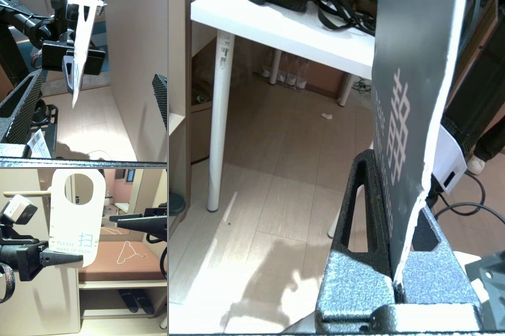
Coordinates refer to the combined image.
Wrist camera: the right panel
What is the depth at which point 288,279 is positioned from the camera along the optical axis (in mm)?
1058

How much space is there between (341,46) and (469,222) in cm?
125.9

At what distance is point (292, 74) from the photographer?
6.469ft

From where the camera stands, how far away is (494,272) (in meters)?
0.292

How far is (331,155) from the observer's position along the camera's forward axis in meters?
1.625

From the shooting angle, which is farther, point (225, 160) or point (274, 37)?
point (225, 160)

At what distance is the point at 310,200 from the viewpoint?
4.423 ft

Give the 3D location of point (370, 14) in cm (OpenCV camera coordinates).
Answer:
(10.1, -46.5, 92.0)

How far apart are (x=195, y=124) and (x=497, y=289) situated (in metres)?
1.146

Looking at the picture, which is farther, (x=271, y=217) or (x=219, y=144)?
(x=271, y=217)

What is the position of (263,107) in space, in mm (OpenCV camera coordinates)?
(-411, -341, 1727)

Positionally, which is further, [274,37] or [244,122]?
[244,122]

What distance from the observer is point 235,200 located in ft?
4.016

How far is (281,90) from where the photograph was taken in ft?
6.264

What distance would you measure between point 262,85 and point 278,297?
1313mm

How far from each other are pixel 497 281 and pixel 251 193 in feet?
3.644

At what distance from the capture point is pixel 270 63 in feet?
6.314
